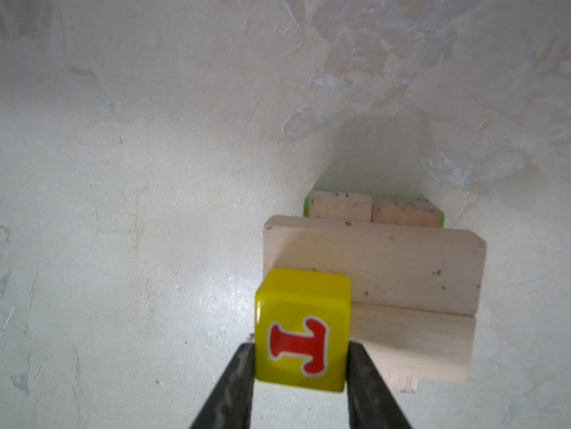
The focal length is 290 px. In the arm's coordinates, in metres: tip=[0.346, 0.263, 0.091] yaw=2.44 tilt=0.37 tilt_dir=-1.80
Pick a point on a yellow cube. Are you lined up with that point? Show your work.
Yellow cube: at (301, 301)
Where the gripper would land: (298, 364)
Offset right in the image ~ 0.002 m
Offset up in the image ~ 0.021 m
Image right, in the arm's axes = (cos(yaw), sin(yaw)) = (cos(2.44), sin(2.44)) = (-0.764, 0.645)
Image up, in the arm's axes = (-sin(yaw), cos(yaw)) = (-0.645, -0.764)
Move = offset right * image right + offset up * image up = 0.002 * (-0.764, 0.645) + 0.021 * (-0.645, -0.764) = (-0.015, -0.015) m
Goal = tip + move = (0.346, 0.263) + (-0.015, -0.015) = (0.331, 0.248) m
Length of the move = sqrt((-0.015)**2 + (-0.015)**2) = 0.021 m
Lined up (within 0.02 m)? 0.021 >= 0.02, so no
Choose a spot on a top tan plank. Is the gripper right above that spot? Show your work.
Top tan plank: at (413, 267)
Where the gripper would land: (298, 364)
Offset right in the image ~ 0.037 m
Offset up in the image ~ 0.027 m
Image right, in the arm's axes = (cos(yaw), sin(yaw)) = (cos(2.44), sin(2.44)) = (-0.764, 0.645)
Image up, in the arm's axes = (-sin(yaw), cos(yaw)) = (-0.645, -0.764)
Move = offset right * image right + offset up * image up = 0.037 * (-0.764, 0.645) + 0.027 * (-0.645, -0.764) = (-0.046, 0.003) m
Goal = tip + move = (0.346, 0.263) + (-0.046, 0.003) = (0.300, 0.266) m
Length of the move = sqrt((-0.046)**2 + 0.003**2) = 0.046 m
Lined up (within 0.02 m)? 0.046 >= 0.02, so no
